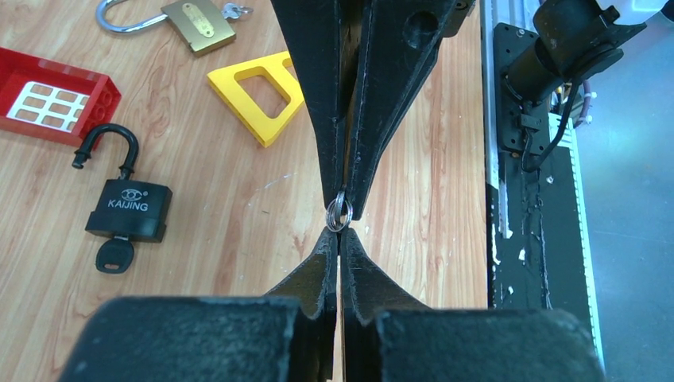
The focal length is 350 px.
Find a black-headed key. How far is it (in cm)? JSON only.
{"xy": [115, 256], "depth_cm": 27.9}
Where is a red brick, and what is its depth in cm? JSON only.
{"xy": [98, 104], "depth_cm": 30.9}
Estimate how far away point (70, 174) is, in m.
0.308
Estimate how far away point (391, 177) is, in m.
0.379
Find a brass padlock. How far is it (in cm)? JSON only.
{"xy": [199, 24], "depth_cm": 36.8}
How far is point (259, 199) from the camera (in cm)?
33.9
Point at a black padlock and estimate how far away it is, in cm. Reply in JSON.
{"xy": [128, 210], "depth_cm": 28.5}
